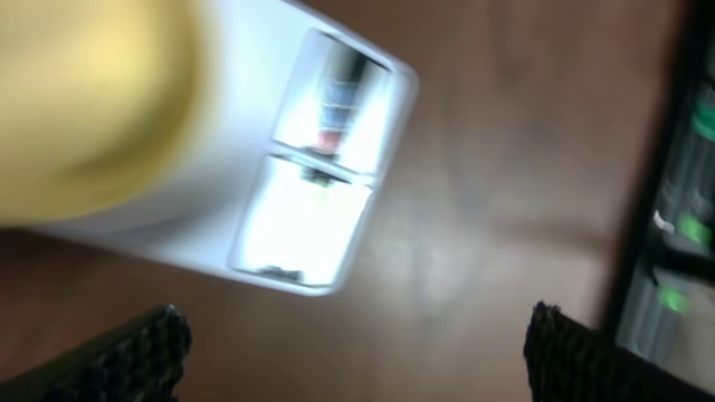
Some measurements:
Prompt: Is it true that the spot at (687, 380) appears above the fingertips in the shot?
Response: no

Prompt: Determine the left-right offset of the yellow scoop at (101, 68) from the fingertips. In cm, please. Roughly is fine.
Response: left: 11 centimeters

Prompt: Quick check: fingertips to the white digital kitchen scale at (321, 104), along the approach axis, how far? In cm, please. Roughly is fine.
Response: 14 centimeters

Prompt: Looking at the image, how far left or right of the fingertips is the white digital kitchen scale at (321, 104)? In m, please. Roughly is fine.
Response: left: 0.02 meters

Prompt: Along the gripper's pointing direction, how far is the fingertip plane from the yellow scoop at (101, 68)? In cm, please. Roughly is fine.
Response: 9 centimeters

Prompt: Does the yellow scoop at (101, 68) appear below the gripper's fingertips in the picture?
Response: no

